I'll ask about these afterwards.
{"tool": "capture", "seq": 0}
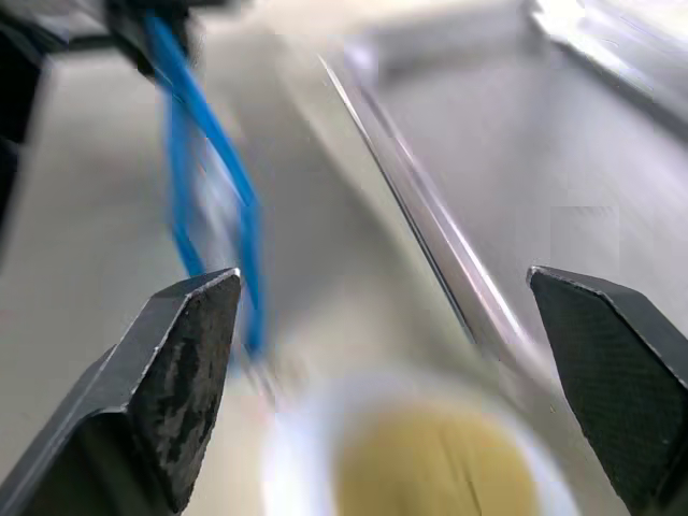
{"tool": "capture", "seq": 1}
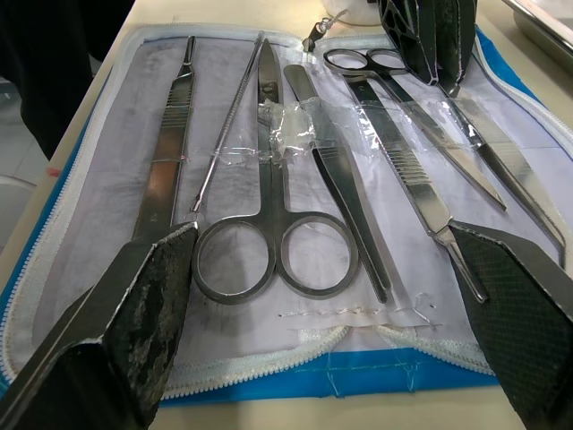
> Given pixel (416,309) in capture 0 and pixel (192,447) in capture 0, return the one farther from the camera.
pixel (416,309) in capture 0
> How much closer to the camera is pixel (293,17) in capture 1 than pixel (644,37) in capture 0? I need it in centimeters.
11.3 cm
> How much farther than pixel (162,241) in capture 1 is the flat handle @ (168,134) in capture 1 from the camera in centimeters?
5.3 cm
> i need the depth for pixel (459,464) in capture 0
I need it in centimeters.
14.4 cm
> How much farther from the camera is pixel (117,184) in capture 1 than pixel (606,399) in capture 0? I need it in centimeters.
4.2 cm
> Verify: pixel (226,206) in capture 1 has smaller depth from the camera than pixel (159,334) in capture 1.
no
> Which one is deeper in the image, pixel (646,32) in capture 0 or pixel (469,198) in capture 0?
pixel (646,32) in capture 0
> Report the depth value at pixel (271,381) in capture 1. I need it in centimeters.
8.1 cm
